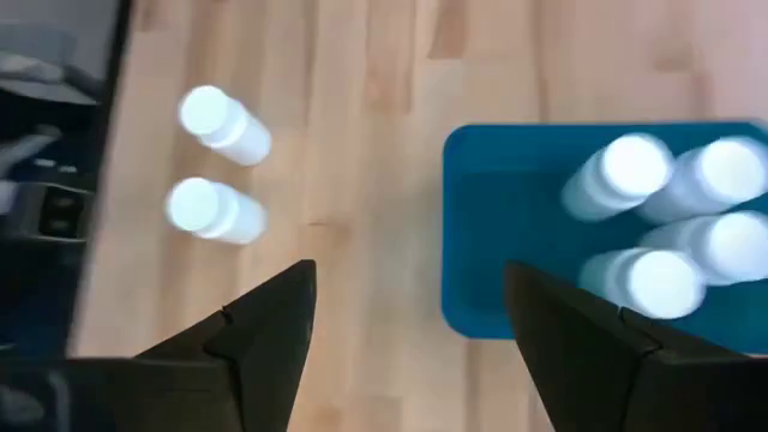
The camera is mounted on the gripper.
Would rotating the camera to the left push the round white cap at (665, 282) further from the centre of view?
Yes
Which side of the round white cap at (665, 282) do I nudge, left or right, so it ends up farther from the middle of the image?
Left
